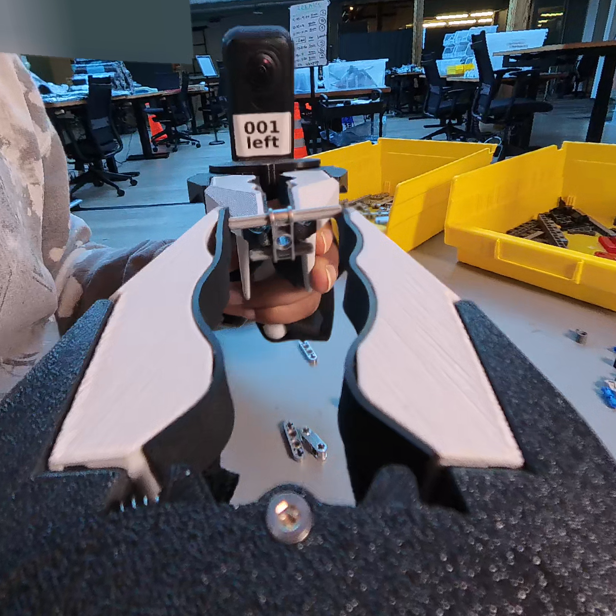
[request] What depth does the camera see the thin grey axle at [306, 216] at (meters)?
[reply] 0.141 meters
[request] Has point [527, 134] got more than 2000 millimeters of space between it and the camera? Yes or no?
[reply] Yes
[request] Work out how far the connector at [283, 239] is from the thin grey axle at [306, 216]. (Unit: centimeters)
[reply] 1.2 centimeters
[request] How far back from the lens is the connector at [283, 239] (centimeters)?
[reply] 14.6 centimeters
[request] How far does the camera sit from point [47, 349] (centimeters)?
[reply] 28.7 centimeters
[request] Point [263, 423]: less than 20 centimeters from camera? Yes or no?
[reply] No
